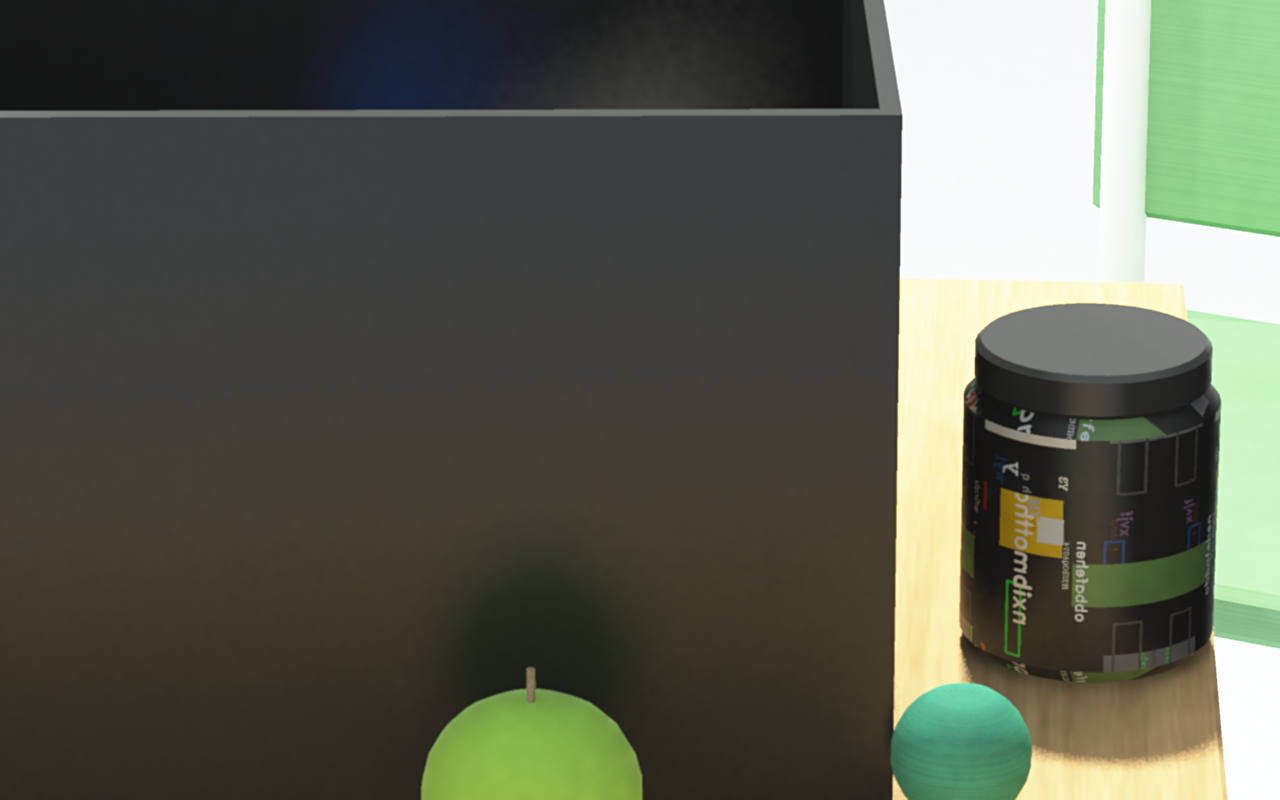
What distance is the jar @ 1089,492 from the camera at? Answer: The depth is 5.3 feet.
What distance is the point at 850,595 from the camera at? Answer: The depth is 5.0 feet.
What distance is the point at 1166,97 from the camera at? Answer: The depth is 9.9 feet.
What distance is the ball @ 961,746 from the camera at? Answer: The depth is 5.0 feet.
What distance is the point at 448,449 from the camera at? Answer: The depth is 5.0 feet.
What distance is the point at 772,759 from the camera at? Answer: The depth is 5.1 feet.
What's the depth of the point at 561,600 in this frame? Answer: It's roughly 5.0 feet from the lens.
